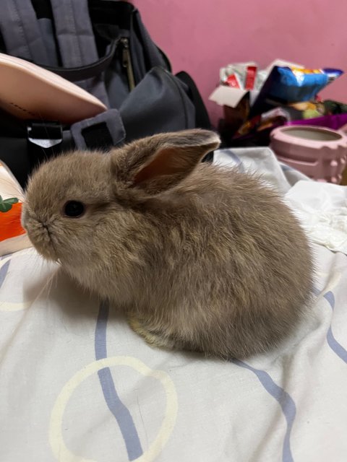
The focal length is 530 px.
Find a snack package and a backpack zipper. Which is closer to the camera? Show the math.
Snack package: pixel (292, 86), depth ≈ 60.4 cm
Backpack zipper: pixel (127, 63), depth ≈ 51.4 cm
Compare the depths: 51.4 < 60.4
Closer: backpack zipper
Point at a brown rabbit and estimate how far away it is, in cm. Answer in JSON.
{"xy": [174, 242], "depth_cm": 33.2}
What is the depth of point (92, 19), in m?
0.495
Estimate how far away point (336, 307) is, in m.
0.379
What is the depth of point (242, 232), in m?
0.334
